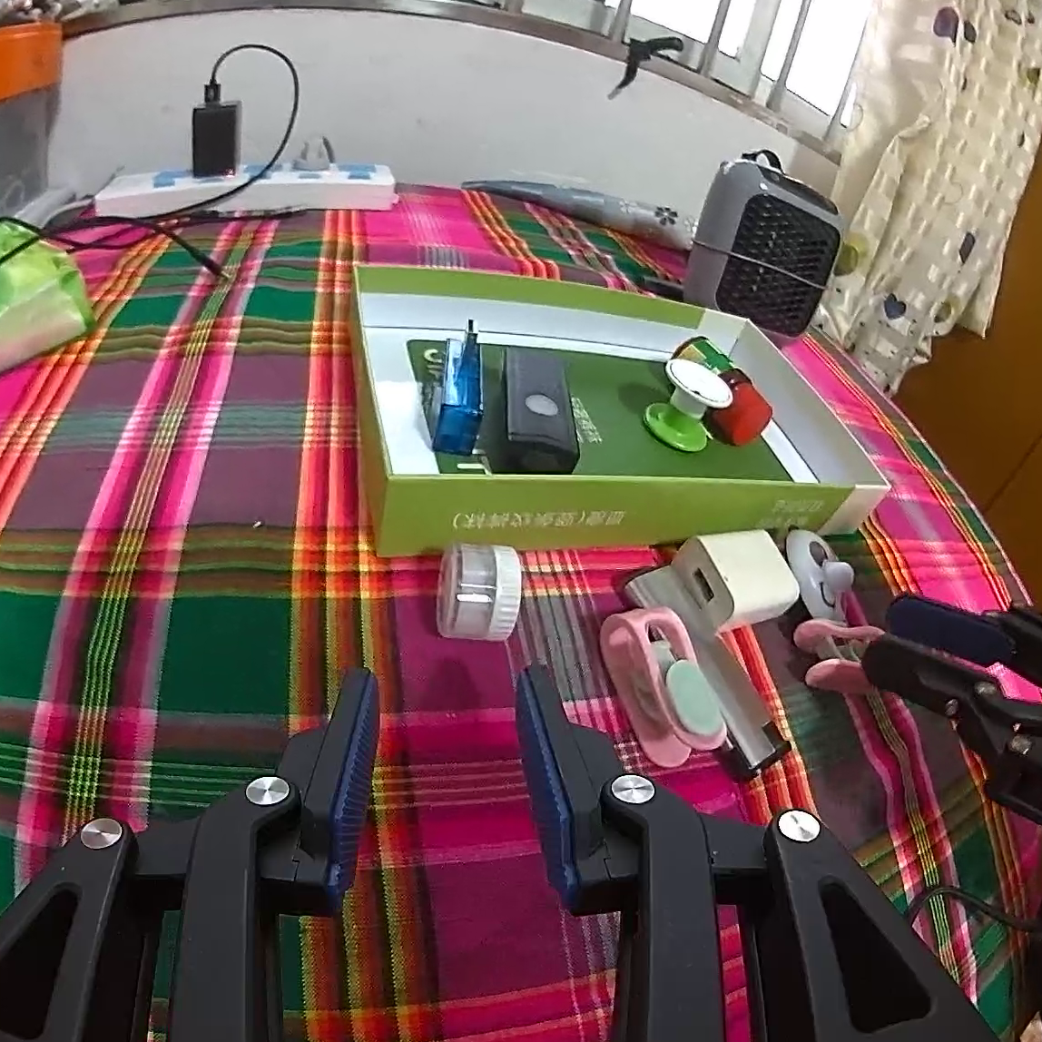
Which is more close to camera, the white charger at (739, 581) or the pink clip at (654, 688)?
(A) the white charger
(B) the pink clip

B

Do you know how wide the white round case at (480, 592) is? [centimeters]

2.3 centimeters

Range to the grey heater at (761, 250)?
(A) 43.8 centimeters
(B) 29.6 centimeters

B

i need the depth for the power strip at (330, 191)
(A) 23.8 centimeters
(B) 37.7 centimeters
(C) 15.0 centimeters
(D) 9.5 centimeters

B

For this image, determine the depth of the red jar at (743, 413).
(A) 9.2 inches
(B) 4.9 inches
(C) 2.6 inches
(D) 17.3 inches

A

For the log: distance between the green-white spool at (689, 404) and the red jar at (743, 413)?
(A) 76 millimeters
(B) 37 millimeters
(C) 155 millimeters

B

